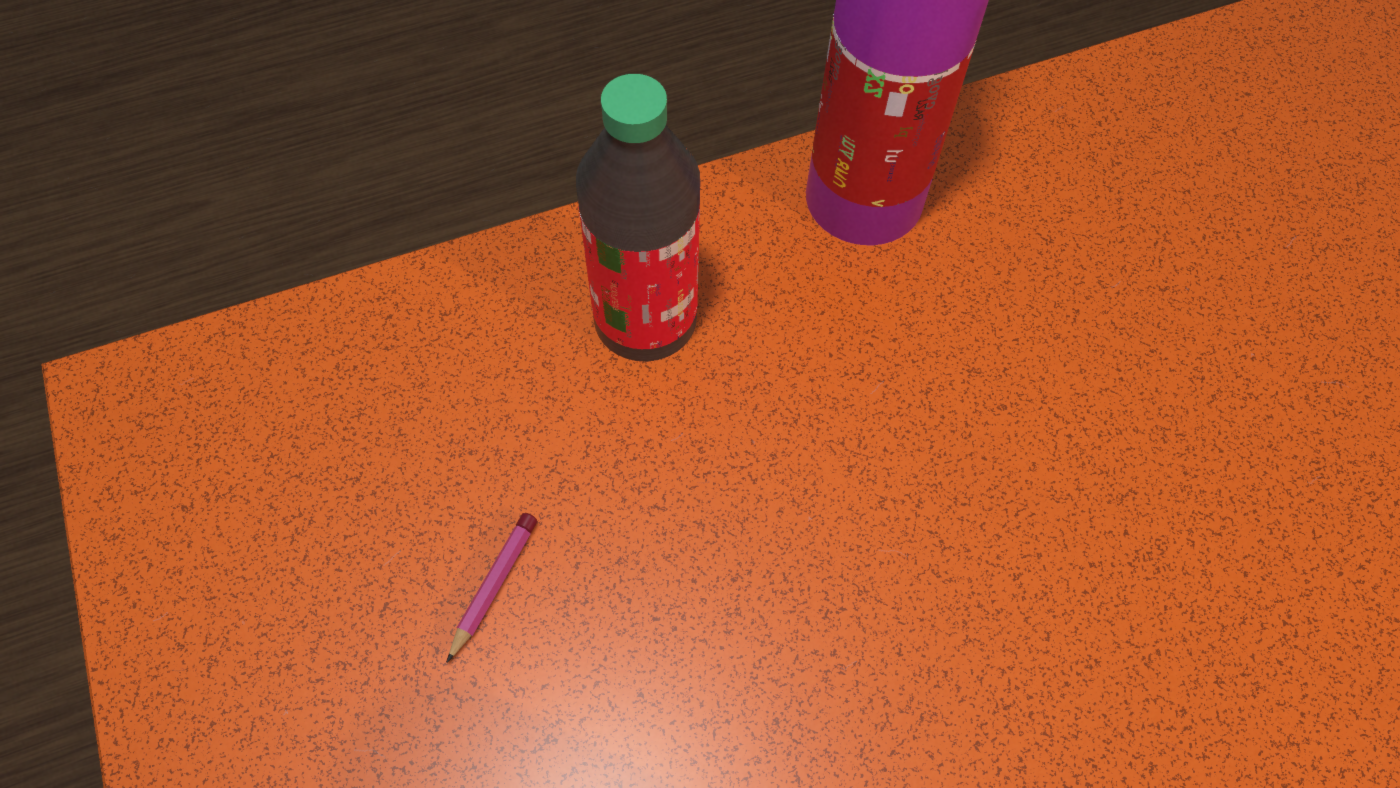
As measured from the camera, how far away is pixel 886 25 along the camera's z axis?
55.5 centimetres

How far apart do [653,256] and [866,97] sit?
0.144 m

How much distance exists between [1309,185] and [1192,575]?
0.970 feet

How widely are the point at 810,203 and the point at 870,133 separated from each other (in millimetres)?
101

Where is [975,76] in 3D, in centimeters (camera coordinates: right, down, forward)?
(42.5, -48.9, 174.6)

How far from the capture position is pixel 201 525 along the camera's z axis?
62.1 cm

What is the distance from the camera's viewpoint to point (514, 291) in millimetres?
693

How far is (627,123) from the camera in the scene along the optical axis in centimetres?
51.0

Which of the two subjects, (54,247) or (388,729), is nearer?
(388,729)

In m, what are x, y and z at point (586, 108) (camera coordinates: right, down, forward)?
(-0.171, -0.430, 1.705)

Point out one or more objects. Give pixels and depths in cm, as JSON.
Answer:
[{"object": "bottle", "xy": [640, 224], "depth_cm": 55.2}]

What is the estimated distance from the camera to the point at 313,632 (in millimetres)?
595

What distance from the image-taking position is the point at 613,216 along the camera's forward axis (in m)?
0.552

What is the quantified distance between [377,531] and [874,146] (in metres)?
0.347

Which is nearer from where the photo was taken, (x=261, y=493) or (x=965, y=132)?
(x=261, y=493)

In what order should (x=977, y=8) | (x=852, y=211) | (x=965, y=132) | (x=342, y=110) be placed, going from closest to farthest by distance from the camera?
(x=977, y=8), (x=852, y=211), (x=965, y=132), (x=342, y=110)

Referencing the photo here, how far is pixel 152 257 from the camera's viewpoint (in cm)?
157.1

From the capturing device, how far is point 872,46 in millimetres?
570
